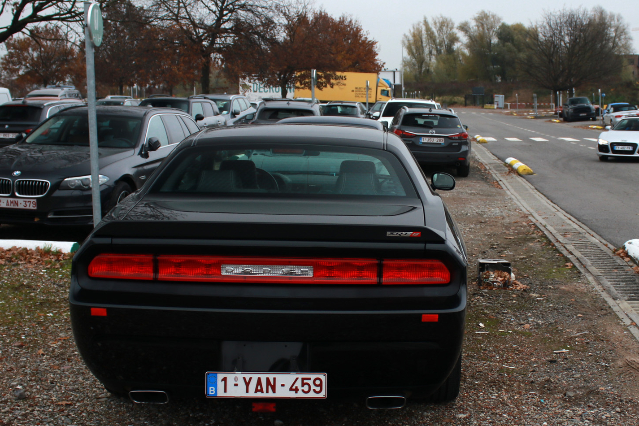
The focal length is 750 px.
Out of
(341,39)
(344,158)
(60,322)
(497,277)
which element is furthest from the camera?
(341,39)

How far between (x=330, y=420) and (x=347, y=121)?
10.2 feet

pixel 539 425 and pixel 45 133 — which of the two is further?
pixel 45 133

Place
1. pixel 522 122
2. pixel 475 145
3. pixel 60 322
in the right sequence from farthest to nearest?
1. pixel 522 122
2. pixel 475 145
3. pixel 60 322

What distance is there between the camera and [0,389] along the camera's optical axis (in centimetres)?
454

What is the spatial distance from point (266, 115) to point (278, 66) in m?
21.6

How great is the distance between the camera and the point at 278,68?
39147 millimetres

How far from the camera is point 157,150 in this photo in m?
10.2

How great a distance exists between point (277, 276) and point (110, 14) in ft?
79.2

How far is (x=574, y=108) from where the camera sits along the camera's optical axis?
2123 inches

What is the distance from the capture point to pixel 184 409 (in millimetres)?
4193

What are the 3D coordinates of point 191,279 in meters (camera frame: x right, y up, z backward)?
(-0.56, -0.29, -3.42)

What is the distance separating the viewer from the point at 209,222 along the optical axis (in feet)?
11.3

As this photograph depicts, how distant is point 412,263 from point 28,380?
2603mm

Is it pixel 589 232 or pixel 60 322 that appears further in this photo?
pixel 589 232

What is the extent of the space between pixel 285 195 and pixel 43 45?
27581mm

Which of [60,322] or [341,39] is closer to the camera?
[60,322]

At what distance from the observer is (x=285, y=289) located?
3.34 m

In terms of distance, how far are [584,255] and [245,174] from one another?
5434 mm

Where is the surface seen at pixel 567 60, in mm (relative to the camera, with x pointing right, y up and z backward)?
(23192, 14267, -68412)

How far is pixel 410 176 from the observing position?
4189mm

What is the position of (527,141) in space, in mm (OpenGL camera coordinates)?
(9110, 3154, -32266)

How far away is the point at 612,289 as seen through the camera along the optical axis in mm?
6797
